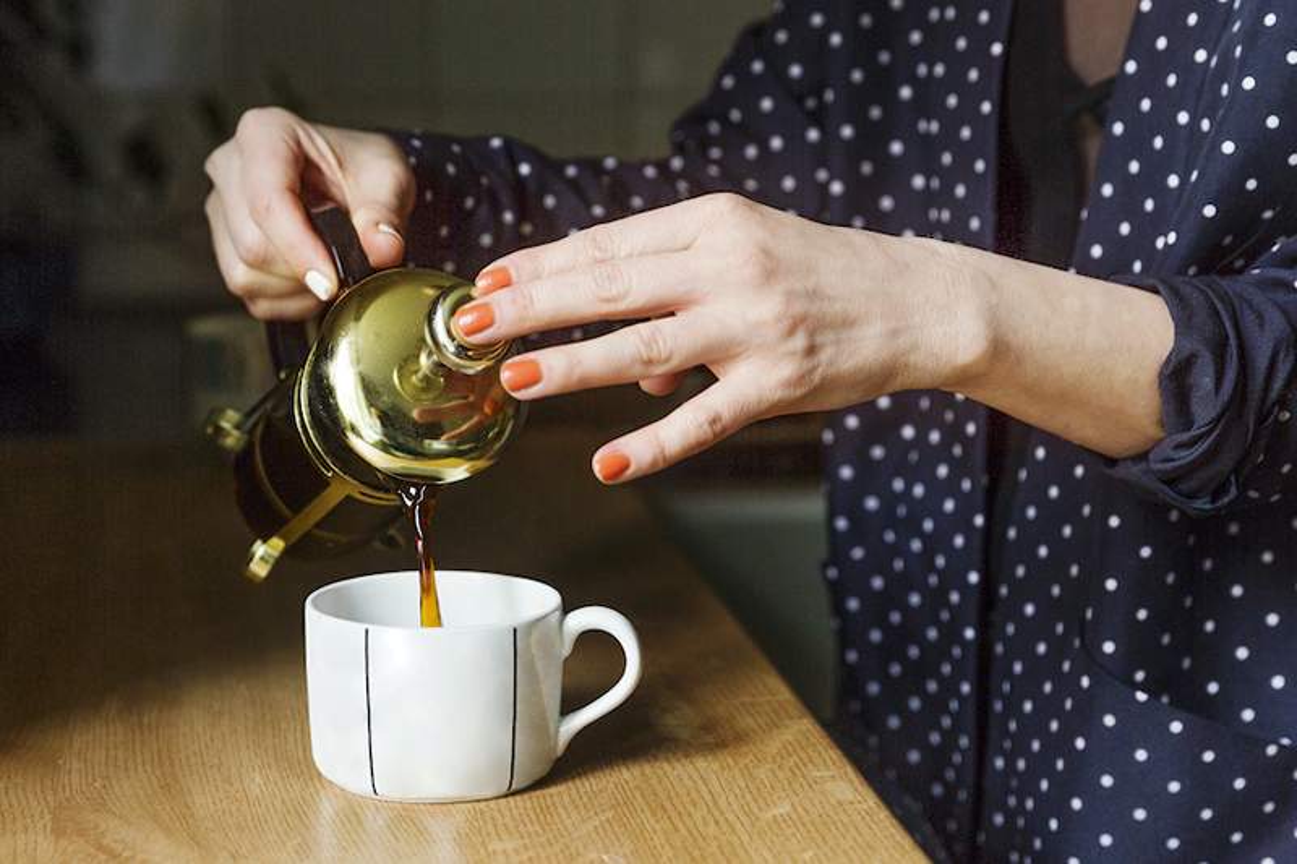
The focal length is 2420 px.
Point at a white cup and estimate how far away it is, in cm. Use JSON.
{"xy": [446, 684], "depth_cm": 81.1}
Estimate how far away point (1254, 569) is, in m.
1.029
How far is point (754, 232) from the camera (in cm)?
80.4
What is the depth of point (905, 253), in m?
0.833
